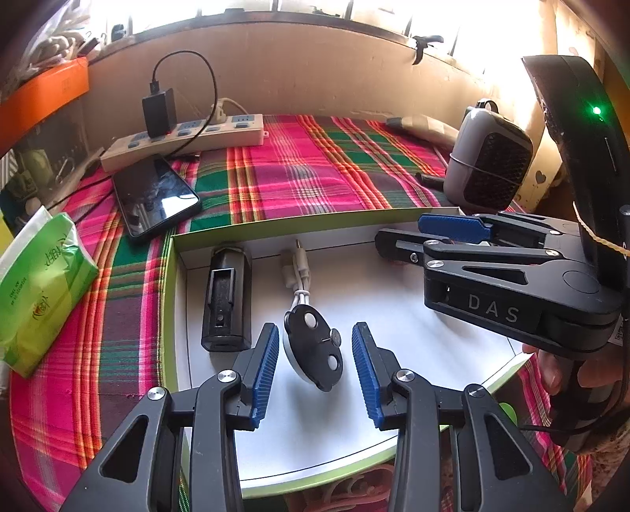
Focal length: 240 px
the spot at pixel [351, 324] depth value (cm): 15.1
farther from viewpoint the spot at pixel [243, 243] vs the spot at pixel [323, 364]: spot at pixel [243, 243]
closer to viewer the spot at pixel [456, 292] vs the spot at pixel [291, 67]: spot at pixel [456, 292]
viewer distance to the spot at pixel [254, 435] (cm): 10.3
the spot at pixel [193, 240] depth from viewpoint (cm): 14.2
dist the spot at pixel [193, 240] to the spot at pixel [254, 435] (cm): 12.2
